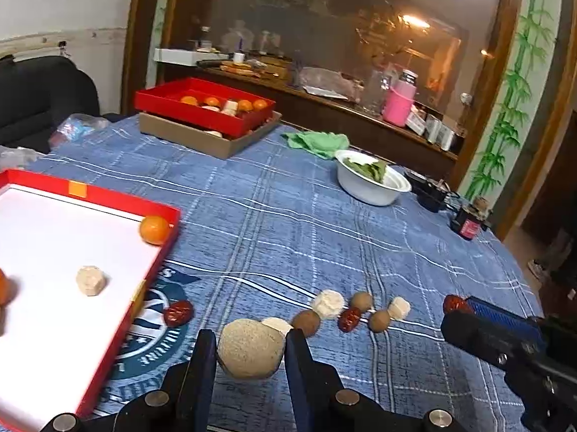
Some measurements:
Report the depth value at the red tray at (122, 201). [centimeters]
33.0 cm
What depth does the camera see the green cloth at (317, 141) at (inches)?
25.5 in
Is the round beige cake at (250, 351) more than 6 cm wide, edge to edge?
No
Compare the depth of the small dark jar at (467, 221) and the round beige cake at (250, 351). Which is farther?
The small dark jar
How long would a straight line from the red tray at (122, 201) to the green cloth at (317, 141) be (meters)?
0.485 m
